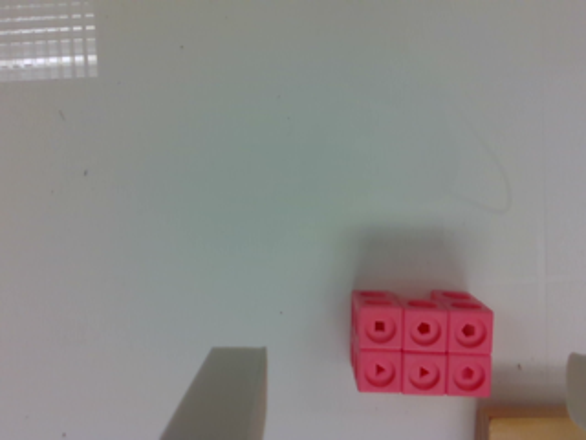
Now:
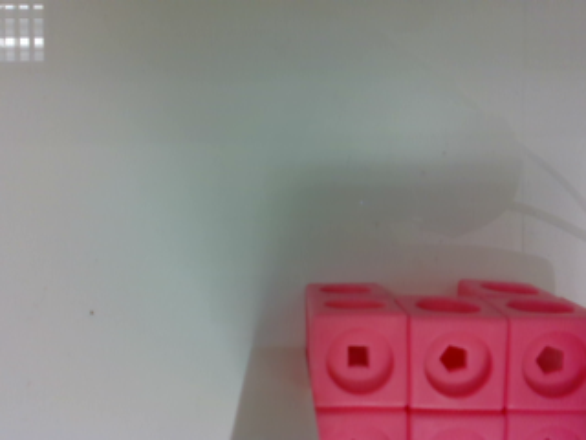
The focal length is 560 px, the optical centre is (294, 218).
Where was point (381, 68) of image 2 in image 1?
[427, 181]
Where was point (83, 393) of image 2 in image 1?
[278, 352]
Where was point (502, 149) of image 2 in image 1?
[492, 221]
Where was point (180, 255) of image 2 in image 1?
[325, 281]
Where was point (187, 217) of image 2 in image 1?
[328, 261]
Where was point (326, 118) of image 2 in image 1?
[399, 208]
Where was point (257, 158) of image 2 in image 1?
[363, 230]
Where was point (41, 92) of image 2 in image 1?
[253, 201]
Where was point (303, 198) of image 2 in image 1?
[387, 250]
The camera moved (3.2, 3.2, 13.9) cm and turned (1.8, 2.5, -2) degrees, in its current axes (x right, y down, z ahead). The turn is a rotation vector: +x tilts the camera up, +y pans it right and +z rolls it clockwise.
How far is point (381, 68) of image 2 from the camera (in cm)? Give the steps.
In image 1: (427, 181)
Lens distortion: small
With the camera's turn undone = (427, 181) rotated by (-1.8, -2.5, 2) degrees = (402, 203)
Disparity in y = 203 - 68 = 135 px
Pixels from centre = 203 - 218 = -15 px
Depth = (focal length × move down - pixels from centre × move ahead) / disparity = (560 × 3.2 - (-15) × 13.9) / 135 = (1792 - (-208.5)) / 135 = 2000.5 / 135 = 14.8 cm
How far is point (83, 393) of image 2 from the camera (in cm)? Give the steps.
In image 1: (278, 352)
Lens distortion: small
With the camera's turn undone = (278, 352) rotated by (-1.8, -2.5, 2) degrees = (248, 370)
Disparity in x = 248 - 83 = 165 px
Pixels from centre = 248 - 294 = -46 px
Depth = (focal length × move right - pixels from centre × move ahead) / disparity = (560 × 3.2 - (-46) × 13.9) / 165 = (1792 - (-639.4)) / 165 = 2431.4 / 165 = 14.7 cm
